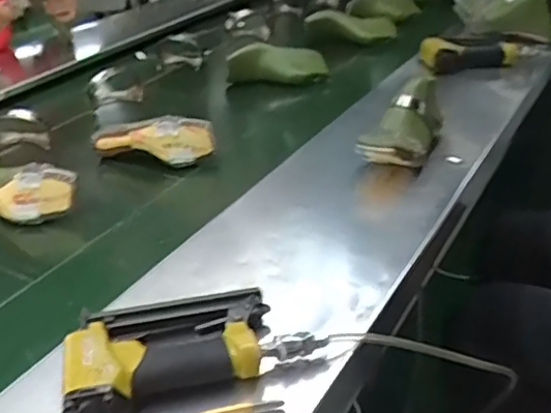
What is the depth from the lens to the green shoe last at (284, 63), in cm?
134.9
